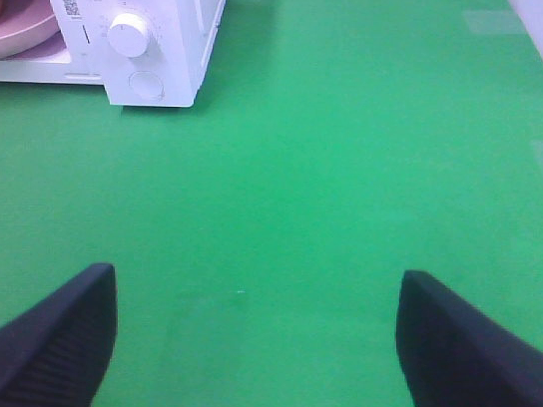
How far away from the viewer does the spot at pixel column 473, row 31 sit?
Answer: 61.5 cm
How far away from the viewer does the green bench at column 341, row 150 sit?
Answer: 49.5 cm
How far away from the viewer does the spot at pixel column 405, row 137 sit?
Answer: 50.4 cm
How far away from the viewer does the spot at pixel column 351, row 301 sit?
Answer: 39.2 cm
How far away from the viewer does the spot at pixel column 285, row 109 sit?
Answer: 53.4 cm
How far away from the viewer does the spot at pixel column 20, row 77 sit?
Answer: 50.7 cm
